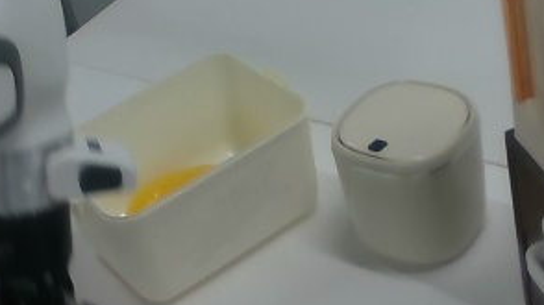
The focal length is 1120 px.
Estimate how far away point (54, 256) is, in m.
0.817
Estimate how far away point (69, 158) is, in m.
0.795
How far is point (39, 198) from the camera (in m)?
0.791
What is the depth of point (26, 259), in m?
0.805
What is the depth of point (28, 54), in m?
0.762
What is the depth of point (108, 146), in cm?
83.5
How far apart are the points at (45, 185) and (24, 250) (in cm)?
5.1
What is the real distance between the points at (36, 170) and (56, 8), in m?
0.115
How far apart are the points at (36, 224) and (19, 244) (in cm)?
1.9
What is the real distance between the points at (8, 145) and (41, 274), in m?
0.105
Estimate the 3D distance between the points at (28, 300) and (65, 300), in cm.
2.8
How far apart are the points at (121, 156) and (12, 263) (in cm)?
10.9
